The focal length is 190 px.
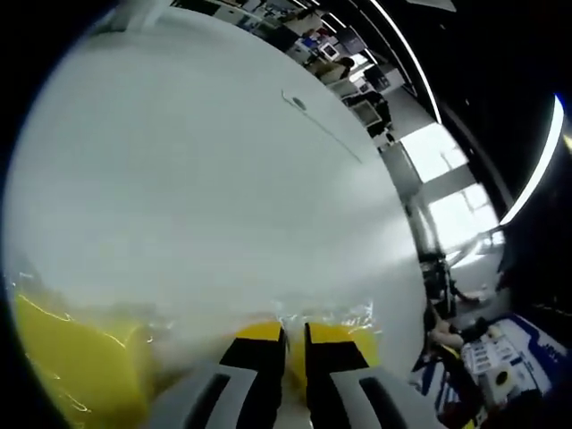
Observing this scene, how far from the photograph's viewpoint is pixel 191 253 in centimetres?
10.7

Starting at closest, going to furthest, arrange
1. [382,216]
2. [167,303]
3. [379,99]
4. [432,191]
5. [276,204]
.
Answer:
[167,303] < [276,204] < [382,216] < [379,99] < [432,191]

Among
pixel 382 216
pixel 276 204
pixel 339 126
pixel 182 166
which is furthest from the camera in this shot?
pixel 339 126

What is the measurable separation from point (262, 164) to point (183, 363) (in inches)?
7.25

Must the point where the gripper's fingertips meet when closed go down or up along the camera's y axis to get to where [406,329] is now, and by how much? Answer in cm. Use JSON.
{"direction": "down", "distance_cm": 16.5}

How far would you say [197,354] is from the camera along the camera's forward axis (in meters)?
0.084

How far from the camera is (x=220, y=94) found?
0.174 meters

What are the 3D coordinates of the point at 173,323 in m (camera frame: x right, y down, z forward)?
(-0.069, 0.051, 0.082)

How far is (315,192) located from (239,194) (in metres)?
0.115

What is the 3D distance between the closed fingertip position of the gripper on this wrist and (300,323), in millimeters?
34

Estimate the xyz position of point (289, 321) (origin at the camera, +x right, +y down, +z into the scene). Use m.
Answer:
(-0.005, 0.070, 0.141)

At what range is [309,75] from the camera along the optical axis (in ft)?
2.000

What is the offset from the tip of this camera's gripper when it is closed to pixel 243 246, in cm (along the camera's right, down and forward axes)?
(-3.6, -4.1, 1.2)

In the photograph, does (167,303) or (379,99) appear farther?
(379,99)

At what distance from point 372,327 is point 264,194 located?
22.3cm

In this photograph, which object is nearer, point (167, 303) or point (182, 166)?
point (167, 303)

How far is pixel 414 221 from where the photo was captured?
1.904 m

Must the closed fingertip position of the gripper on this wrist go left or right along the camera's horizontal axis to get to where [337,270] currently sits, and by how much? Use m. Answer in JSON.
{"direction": "right", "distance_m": 0.050}

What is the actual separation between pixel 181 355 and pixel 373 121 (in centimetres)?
326.8

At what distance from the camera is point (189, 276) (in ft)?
0.328

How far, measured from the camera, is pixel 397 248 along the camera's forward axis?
444 millimetres

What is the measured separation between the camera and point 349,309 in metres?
0.202

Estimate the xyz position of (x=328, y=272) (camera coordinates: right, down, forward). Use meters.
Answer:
(0.035, 0.041, 0.199)

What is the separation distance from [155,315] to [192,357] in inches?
1.27

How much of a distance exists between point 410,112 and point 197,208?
21.384ft

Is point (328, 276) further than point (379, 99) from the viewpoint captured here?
No

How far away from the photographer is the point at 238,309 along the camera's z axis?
0.115 meters
